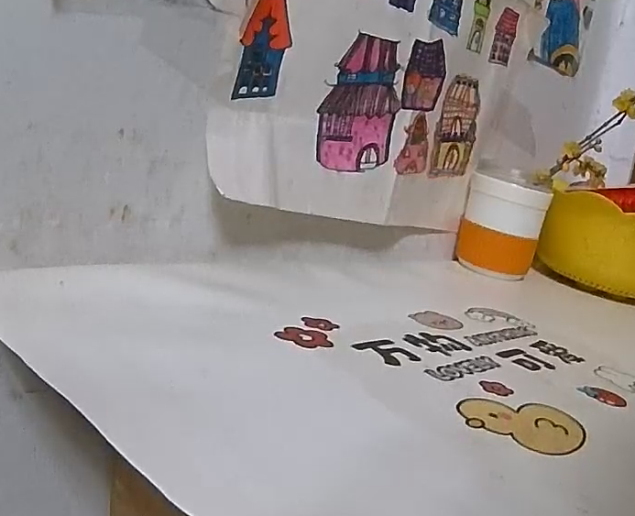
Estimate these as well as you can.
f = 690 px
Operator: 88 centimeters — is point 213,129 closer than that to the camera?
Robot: Yes
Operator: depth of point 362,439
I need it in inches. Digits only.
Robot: 10.1
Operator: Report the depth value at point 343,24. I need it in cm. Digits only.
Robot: 48.9
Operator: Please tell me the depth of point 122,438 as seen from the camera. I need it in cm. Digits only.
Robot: 22.3
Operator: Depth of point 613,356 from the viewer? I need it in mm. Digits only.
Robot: 461
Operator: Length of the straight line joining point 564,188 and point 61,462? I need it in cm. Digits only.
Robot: 53.4
